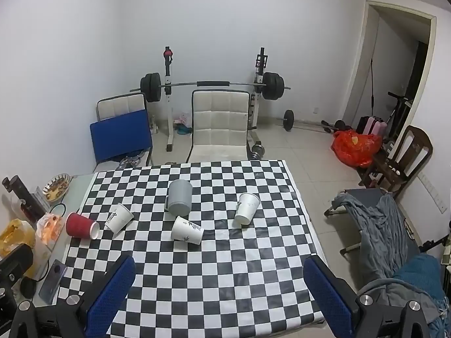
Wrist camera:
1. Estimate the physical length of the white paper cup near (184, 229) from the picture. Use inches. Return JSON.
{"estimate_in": 3.6}
